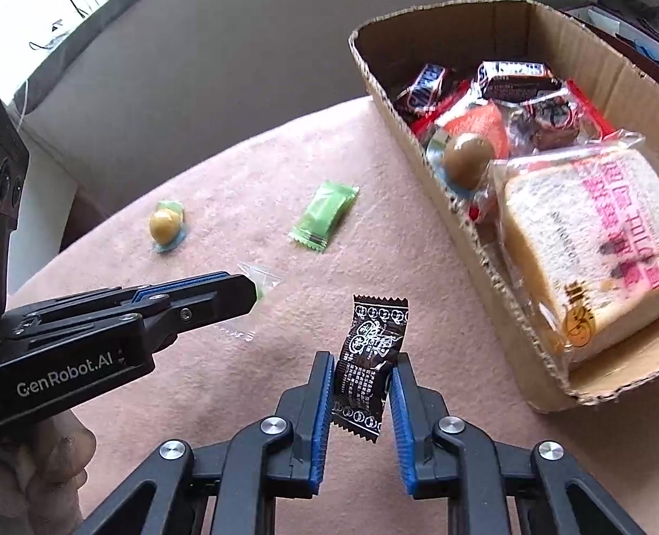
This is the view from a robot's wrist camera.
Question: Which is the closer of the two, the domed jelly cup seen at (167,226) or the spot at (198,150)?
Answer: The domed jelly cup seen at (167,226).

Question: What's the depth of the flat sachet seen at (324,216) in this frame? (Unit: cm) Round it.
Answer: Approx. 20 cm.

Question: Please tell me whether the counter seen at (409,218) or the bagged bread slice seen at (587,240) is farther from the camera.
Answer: The counter.

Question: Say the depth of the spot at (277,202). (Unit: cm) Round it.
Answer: Approx. 22 cm.

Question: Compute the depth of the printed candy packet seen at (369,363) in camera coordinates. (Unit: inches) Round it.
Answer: Approx. 4 in.

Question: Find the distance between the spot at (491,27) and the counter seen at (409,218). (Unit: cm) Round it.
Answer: Approx. 20 cm.

